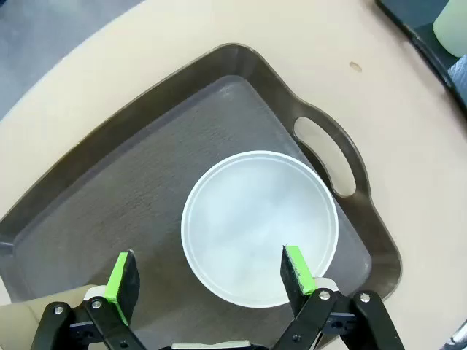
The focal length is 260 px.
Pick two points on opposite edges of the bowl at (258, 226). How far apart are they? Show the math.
Real size: about 11.4 cm
Opposite edges: (196, 275), (321, 180)
Apparent size = sqrt((321 - 196)^2 + (275 - 180)^2) = 157 px
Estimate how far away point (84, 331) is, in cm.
8.2
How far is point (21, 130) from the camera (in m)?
0.274
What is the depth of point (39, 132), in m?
0.271
